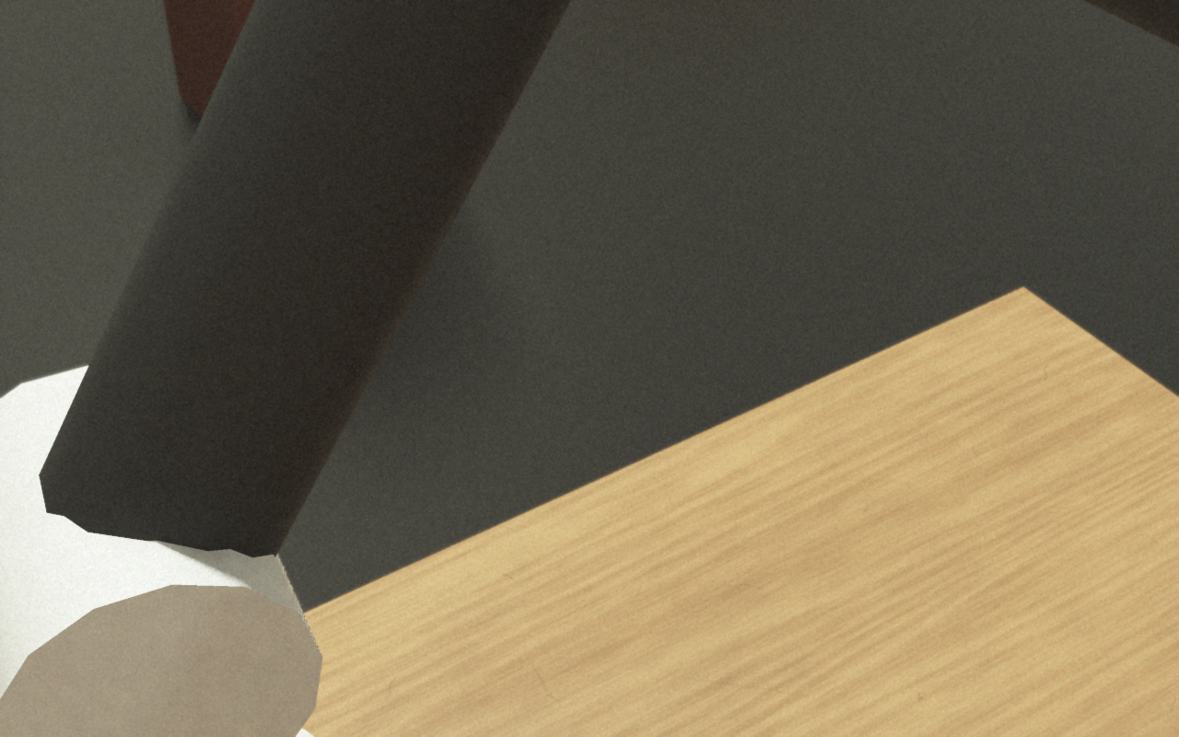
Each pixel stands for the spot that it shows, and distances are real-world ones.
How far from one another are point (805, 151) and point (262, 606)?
2.037m

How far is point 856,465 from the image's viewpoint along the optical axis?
1.877ft

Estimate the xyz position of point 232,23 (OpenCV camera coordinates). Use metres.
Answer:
(-0.415, -0.401, 2.158)

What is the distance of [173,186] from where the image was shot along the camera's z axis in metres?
0.331

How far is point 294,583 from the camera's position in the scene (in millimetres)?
1755

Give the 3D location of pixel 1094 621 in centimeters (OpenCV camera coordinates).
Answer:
(14.2, 7.1, 52.1)

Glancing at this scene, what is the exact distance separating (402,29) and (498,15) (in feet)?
0.053

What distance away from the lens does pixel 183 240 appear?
0.324 meters

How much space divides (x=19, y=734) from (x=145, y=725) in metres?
0.023

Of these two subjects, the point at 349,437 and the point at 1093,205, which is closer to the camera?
the point at 349,437

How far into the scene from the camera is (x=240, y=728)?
1.188 feet

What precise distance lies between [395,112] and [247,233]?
0.034 metres

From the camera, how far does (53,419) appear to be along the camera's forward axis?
1.208ft

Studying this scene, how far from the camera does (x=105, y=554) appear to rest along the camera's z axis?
33.9cm

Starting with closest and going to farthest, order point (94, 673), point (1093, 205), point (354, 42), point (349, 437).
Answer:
point (354, 42), point (94, 673), point (349, 437), point (1093, 205)

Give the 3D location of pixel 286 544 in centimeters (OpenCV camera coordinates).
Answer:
(-29.3, 17.1, 179.5)

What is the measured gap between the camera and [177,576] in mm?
335

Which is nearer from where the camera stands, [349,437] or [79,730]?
[79,730]

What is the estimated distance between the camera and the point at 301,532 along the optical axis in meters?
1.809

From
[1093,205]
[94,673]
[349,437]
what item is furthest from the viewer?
[1093,205]

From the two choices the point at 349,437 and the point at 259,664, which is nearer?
the point at 259,664
